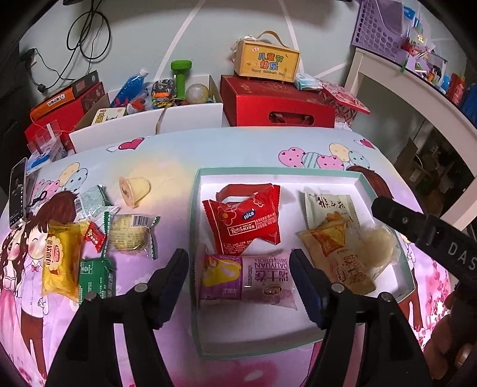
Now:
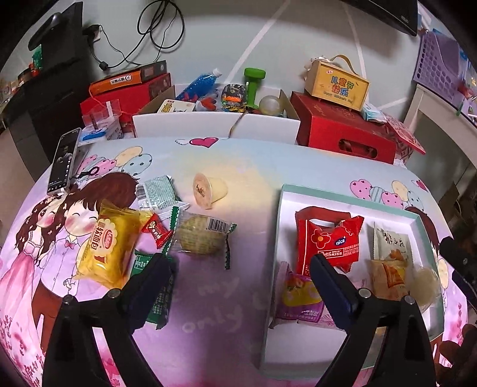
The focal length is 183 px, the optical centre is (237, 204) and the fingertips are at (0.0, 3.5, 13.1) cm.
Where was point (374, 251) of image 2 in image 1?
[308, 217]
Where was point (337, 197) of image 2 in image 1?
[261, 170]
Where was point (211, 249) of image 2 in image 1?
[137, 243]
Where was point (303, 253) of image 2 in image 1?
[216, 232]
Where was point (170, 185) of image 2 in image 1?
[100, 194]
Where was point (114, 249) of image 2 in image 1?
[63, 261]
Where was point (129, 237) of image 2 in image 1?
[73, 248]
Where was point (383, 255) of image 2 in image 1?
[319, 221]
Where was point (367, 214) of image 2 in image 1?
[297, 181]
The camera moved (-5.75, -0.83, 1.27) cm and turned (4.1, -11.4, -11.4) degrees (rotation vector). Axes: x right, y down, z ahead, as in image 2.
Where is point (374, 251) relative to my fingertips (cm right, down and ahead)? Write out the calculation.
In image 1: (308, 217)
Lens distortion: too large to triangulate
Depth by eye ≈ 19.5 cm
Right of the camera ≈ 18.9 cm
Down from the camera ≈ 6.4 cm
From the fingertips = (right, down, depth) - fingertips = (18.9, 6.4, 19.5) - (0.0, 3.5, 13.1) = (18.9, 2.9, 6.4) cm
Is that point where the fingertips would close? no
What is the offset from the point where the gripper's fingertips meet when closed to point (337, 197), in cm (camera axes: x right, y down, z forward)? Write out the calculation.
In image 1: (261, 170)
Lens distortion: too large to triangulate
Depth by eye ≈ 24.1 cm
Right of the camera ≈ 14.6 cm
Down from the camera ≈ -1.1 cm
From the fingertips = (right, down, depth) - fingertips = (14.6, -1.1, 24.1) - (0.0, 3.5, 13.1) = (14.6, -4.6, 11.0) cm
Is that point where the fingertips would close? no
